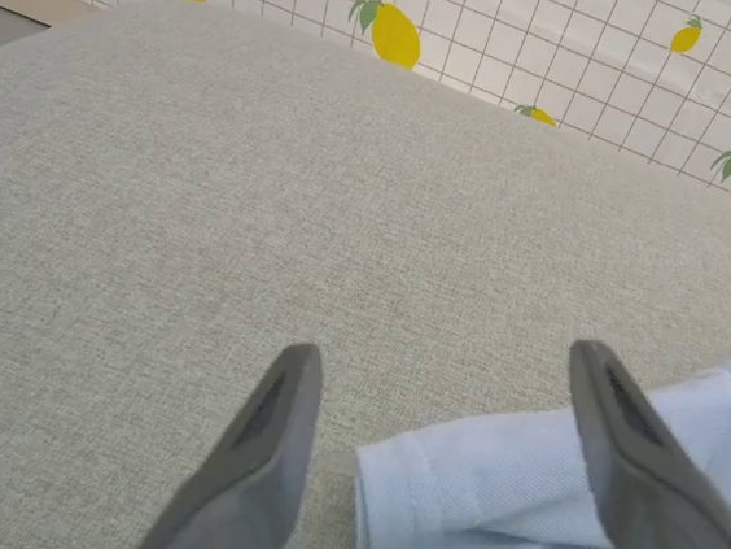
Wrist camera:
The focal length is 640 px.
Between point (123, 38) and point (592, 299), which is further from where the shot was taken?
Point (123, 38).
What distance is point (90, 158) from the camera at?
298 mm.
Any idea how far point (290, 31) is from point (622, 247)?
298 mm.
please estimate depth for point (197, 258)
258 mm.
